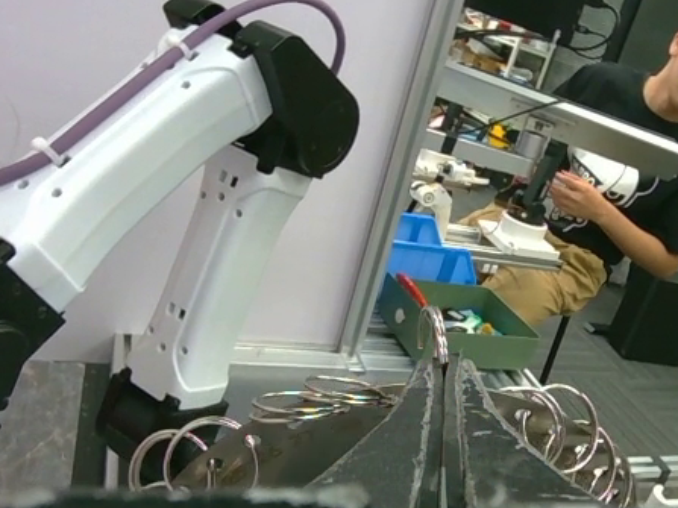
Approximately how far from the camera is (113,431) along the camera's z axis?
1.713 feet

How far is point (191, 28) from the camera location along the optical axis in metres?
0.425

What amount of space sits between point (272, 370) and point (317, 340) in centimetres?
8.8

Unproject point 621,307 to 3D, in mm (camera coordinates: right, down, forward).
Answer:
(1484, 277, 3258)

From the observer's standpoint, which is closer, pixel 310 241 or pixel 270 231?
pixel 270 231

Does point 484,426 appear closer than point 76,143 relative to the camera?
Yes

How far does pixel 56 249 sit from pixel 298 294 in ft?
1.741

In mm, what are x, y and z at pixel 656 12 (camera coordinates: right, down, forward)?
(2174, -1673, 4283)

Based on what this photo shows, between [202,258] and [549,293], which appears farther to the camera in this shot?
[549,293]

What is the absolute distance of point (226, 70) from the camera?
406 millimetres

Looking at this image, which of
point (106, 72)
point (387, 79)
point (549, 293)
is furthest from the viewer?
point (549, 293)

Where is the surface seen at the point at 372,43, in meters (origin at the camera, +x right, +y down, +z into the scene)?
(0.041, -0.241, 0.767)

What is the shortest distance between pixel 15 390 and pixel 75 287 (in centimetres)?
41.1

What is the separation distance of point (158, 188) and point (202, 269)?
0.102 meters

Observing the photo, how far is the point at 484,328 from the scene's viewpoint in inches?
40.43

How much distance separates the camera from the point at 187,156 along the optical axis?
1.349 feet

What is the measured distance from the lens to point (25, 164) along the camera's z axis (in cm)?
37.5

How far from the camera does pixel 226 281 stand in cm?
49.8

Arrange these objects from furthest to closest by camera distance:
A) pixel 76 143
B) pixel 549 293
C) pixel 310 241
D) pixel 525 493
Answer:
pixel 549 293 > pixel 310 241 > pixel 76 143 > pixel 525 493

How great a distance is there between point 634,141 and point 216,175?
2.095 feet

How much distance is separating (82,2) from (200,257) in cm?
34.3

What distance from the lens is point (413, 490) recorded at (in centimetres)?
7.5

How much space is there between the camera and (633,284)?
320.1 centimetres
